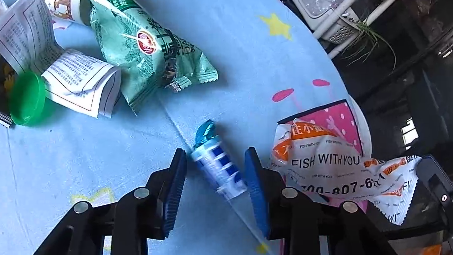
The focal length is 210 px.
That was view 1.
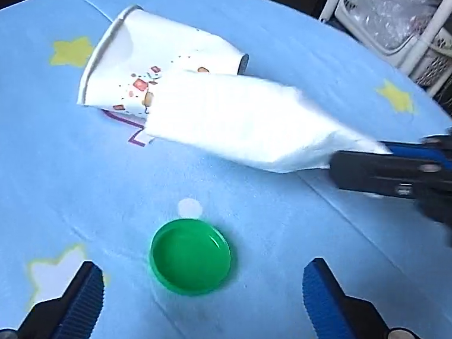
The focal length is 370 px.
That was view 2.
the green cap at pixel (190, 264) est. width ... 38 millimeters
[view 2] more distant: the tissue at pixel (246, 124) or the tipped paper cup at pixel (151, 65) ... The tipped paper cup
